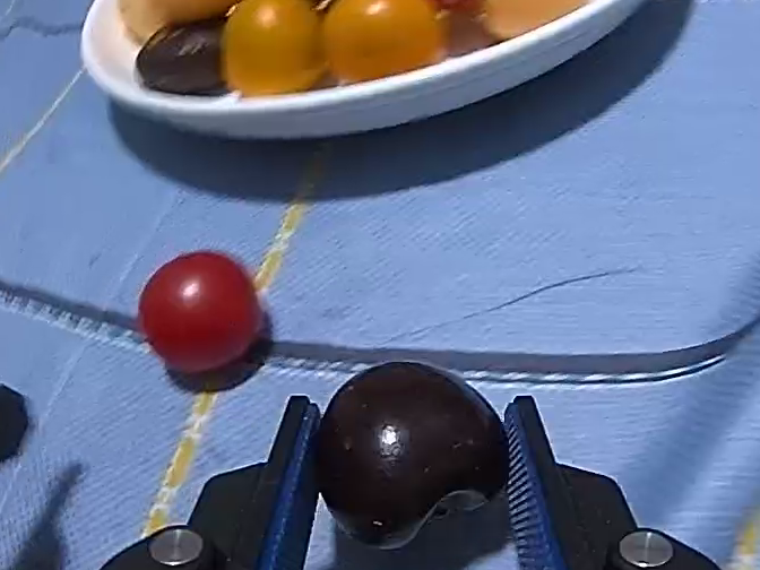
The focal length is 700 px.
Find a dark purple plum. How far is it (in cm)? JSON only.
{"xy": [409, 449], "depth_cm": 10.8}
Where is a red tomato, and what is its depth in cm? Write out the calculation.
Position in the image: (198, 311)
Edge pixels: (157, 270), (249, 361)
Span in pixels = √((249 − 157)² + (361 − 270)²) = 129 px
Physical span ≈ 3.3 cm
Distance from the camera = focal length × physical span ÷ span in pixels = 700 × 3.3 ÷ 129 = 17.9 cm
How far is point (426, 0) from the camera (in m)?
0.203
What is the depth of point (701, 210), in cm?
17.6
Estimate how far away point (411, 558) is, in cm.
13.4
